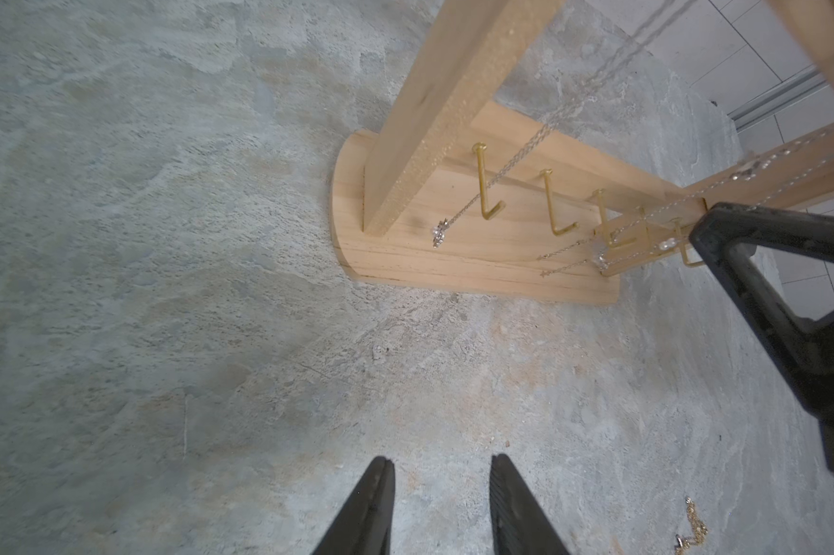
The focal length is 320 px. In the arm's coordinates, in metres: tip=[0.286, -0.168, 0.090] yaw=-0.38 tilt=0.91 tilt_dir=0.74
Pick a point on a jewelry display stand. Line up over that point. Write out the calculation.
Jewelry display stand: pixel (444, 262)
Where the gripper would land: (365, 437)
Error right in the picture ≈ 0.042 m
Error up in the picture ≈ 0.095 m
Picture right, in the arm's axes = (cos(yaw), sin(yaw)) = (cos(-0.38), sin(-0.38)) = (0.929, -0.371)
Picture up, in the arm's axes = (-sin(yaw), cos(yaw)) = (0.371, 0.929)
Move = error right × picture right + error up × picture up = 0.042 × (0.929, -0.371) + 0.095 × (0.371, 0.929) = (0.074, 0.073) m
New position = tip + move = (0.286, -0.168) + (0.074, 0.073) = (0.360, -0.095) m
Length of the move = √(0.074² + 0.073²) = 0.104 m
Already lined up (within 0.02 m)? 0.104 ≥ 0.02, so no
